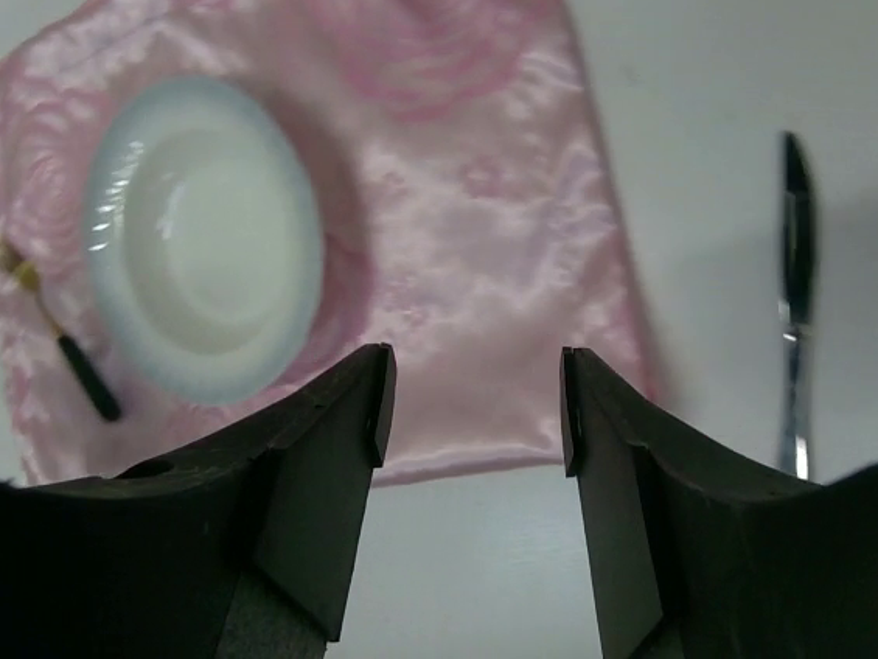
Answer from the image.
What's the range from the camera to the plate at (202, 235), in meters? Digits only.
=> 0.424
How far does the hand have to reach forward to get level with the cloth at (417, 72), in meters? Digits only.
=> 0.235
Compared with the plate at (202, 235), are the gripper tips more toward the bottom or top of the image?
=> bottom
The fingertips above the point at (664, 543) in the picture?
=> yes
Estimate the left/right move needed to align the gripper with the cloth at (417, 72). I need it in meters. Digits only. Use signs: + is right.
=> -0.043
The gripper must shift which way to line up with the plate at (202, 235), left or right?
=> left
